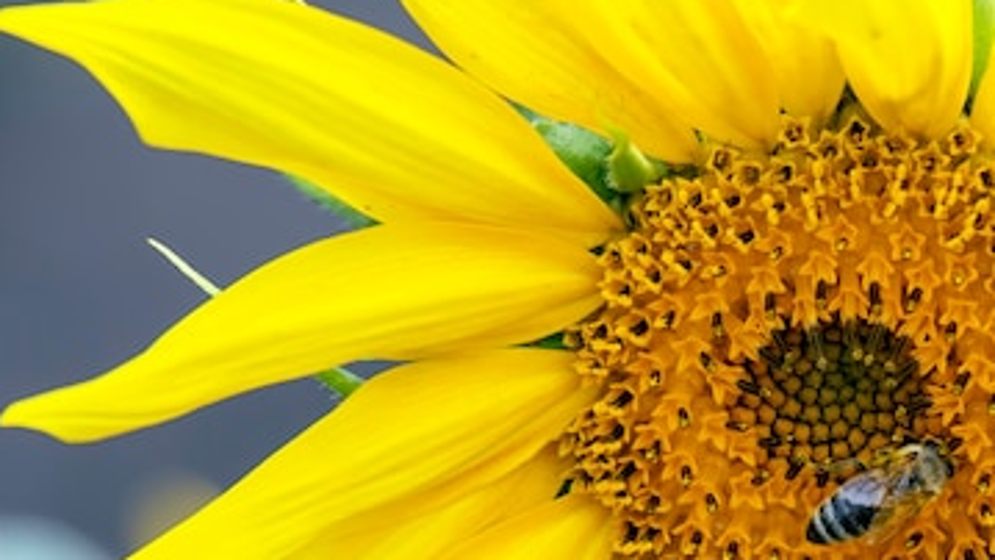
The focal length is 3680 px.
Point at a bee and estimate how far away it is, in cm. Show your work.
Position in the image: (879, 494)
Endpoints: (807, 539), (943, 456)
Span in pixels = sqrt((943 - 807)^2 + (539 - 456)^2) = 159 px
True span ≈ 1.4 cm
Distance = focal length * true span / span in pixels = 3680 * 1.4 / 159 = 32.4 cm
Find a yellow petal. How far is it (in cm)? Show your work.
Position in the image: (345, 320)
Endpoints: (18, 408), (594, 259)
Span in pixels = sqrt((594 - 18)^2 + (408 - 259)^2) = 595 px
True span ≈ 5.1 cm
Distance = focal length * true span / span in pixels = 3680 * 5.1 / 595 = 31.5 cm
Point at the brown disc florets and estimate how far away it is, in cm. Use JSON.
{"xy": [857, 386], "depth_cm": 33.5}
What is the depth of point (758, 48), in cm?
31.8
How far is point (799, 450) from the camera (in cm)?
33.6
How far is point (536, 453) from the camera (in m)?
0.34
